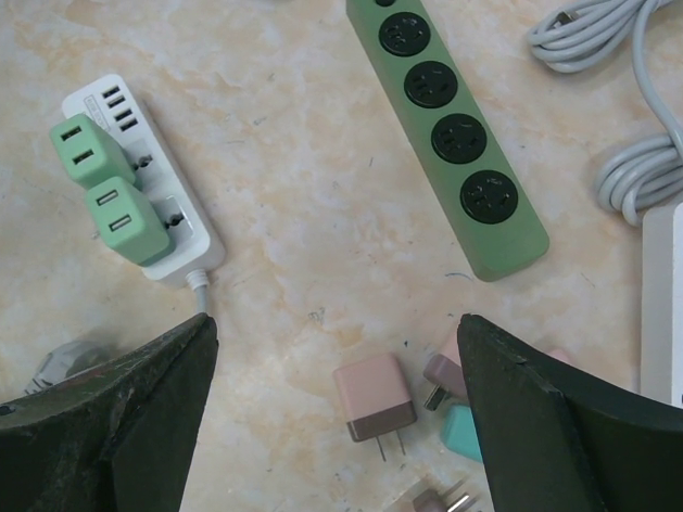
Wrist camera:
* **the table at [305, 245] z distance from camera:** 33 centimetres
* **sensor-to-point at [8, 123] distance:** 37 centimetres
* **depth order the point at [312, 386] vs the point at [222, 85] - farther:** the point at [222, 85]
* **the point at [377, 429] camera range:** 27 centimetres
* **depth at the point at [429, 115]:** 32 centimetres
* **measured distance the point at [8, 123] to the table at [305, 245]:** 26 centimetres
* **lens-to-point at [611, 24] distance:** 32 centimetres
